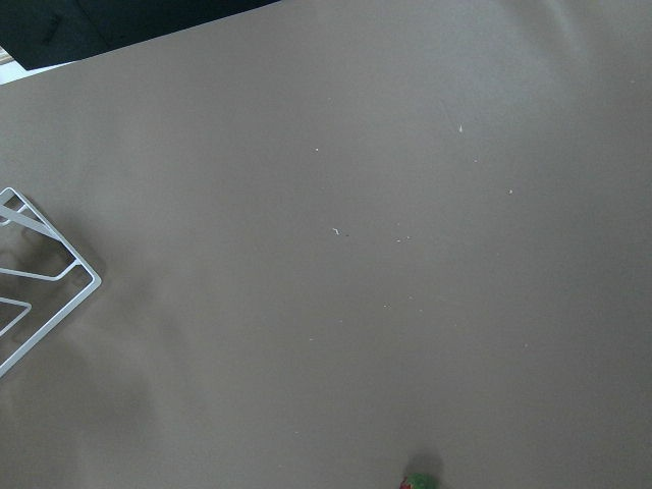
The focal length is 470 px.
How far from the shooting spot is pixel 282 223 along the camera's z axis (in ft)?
1.498

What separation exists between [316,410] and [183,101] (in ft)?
1.085

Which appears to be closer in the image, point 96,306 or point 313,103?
point 96,306

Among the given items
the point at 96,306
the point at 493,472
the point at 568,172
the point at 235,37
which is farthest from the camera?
the point at 235,37

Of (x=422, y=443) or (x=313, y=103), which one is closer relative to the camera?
(x=422, y=443)

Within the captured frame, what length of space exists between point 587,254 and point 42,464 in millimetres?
527

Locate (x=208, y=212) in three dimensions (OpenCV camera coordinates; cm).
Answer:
(-11.4, -3.4, 45.9)

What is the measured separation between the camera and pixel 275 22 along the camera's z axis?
1.662 feet

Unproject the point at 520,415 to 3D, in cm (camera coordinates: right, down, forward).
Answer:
(17.0, 14.8, 41.6)

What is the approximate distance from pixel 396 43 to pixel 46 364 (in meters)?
0.465

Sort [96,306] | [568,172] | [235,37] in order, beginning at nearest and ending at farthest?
[96,306]
[568,172]
[235,37]

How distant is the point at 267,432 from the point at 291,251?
16.3 cm

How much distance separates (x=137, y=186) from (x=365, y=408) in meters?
0.302

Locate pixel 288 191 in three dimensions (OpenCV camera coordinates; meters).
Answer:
(-0.037, -0.055, 0.464)

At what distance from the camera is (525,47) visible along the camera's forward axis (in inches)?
19.66

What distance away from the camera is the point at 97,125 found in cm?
48.0

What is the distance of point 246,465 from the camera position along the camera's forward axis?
40.8 cm

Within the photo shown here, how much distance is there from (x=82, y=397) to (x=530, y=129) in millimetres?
496

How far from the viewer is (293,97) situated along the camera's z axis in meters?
0.487

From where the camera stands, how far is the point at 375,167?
46.9 cm

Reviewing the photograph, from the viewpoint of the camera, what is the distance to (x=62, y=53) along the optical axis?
552 millimetres

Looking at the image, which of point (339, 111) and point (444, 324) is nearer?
point (444, 324)

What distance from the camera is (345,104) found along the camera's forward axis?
485 mm
